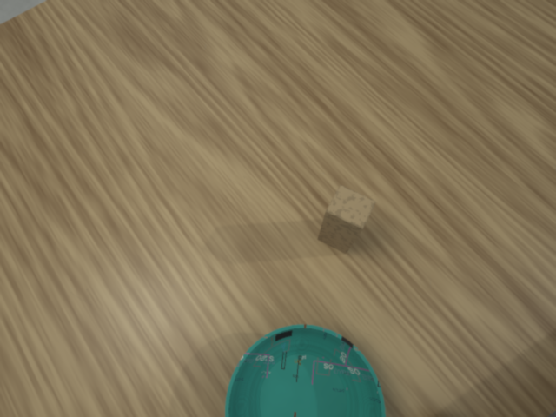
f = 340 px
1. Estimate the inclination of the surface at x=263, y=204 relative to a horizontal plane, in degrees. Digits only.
0
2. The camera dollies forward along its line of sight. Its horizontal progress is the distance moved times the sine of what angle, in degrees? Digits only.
21
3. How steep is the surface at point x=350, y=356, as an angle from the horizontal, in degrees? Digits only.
63
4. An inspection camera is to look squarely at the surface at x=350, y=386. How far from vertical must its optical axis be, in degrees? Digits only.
49
